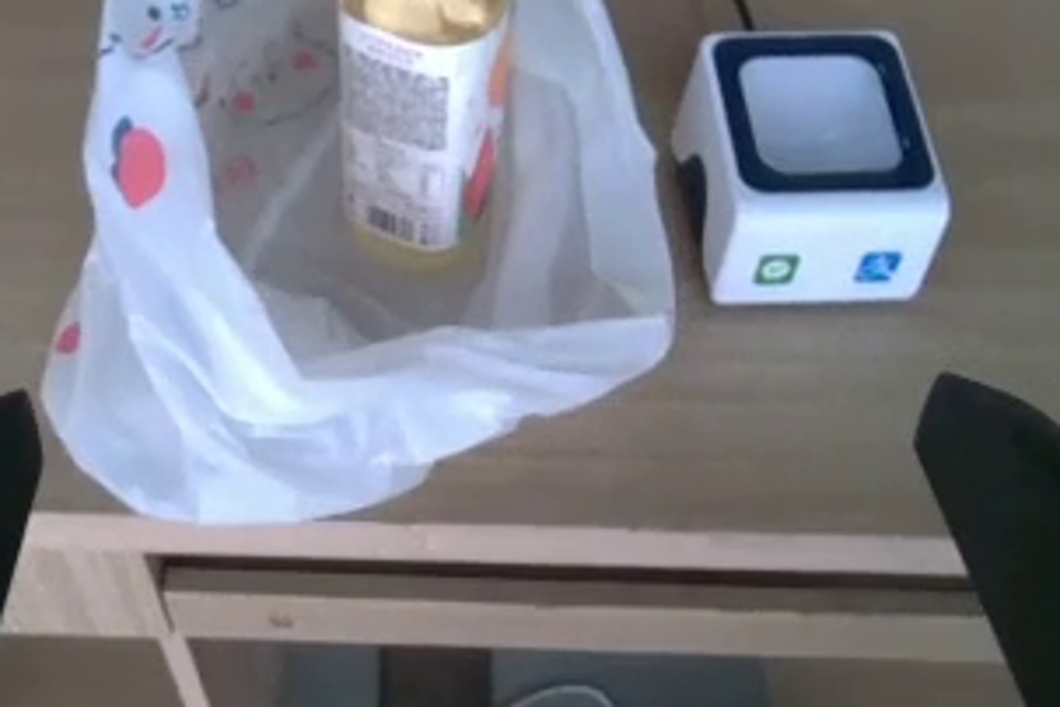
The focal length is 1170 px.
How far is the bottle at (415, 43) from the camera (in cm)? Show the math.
True size: about 6.4 cm
Opposite edges: (346, 41), (510, 48)
Size in pixels = sqrt((510 - 346)^2 + (48 - 41)^2) = 164 px
Distance = focal length * true size / size in pixels = 1170 * 6.4 / 164 = 45.7 cm
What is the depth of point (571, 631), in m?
0.572
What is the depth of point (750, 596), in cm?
54.4
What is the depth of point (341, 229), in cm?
54.6
